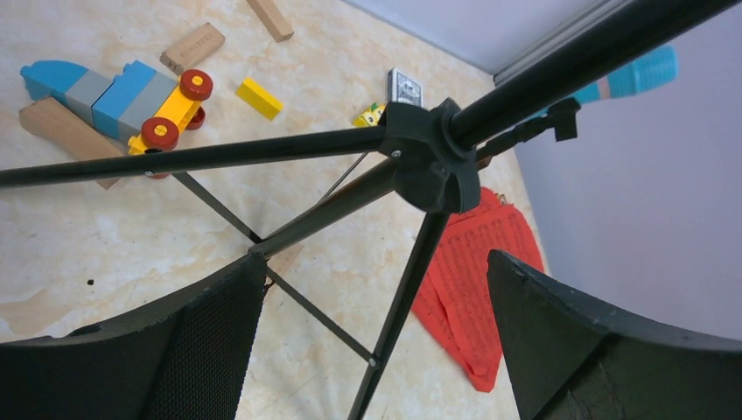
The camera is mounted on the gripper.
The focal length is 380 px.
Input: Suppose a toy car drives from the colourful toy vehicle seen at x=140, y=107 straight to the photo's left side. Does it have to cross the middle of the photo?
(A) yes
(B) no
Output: B
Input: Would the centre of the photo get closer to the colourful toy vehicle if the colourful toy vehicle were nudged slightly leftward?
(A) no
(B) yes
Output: A
